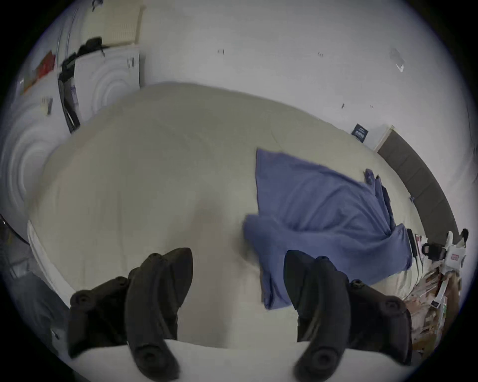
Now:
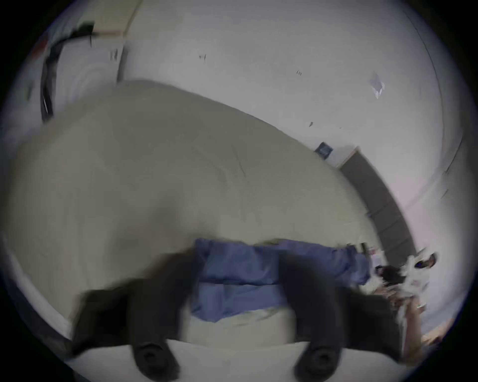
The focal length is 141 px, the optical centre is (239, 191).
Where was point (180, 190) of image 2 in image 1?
[223, 176]
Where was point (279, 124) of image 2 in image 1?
[310, 109]
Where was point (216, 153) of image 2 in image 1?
[255, 139]
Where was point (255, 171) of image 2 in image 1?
[296, 155]
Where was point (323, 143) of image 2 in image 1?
[357, 125]
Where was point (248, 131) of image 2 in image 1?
[281, 118]
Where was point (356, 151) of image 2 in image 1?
[391, 130]
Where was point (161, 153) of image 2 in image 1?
[199, 143]
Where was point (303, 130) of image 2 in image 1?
[335, 112]
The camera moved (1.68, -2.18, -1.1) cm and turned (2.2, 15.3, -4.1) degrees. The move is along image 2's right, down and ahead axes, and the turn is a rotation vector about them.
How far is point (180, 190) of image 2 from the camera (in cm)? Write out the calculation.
In image 1: (223, 176)
Lens distortion: small
Without the rotation = (223, 176) rotated by (-2.2, -15.3, 4.1) degrees = (184, 178)
Disparity in y = 178 − 190 = -12 px
Pixels from centre = 178 − 191 = -13 px
Depth = (focal length × move down − pixels from centre × move ahead) / disparity = (141 × (-2.18) − (-13) × (-1.1)) / (-12) = (-307.38 − 14.3) / (-12) = -321.68 / (-12) = 26.8 cm
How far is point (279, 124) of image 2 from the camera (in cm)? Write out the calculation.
In image 1: (310, 109)
Lens distortion: too large to triangulate
Depth ≈ 101.7 cm
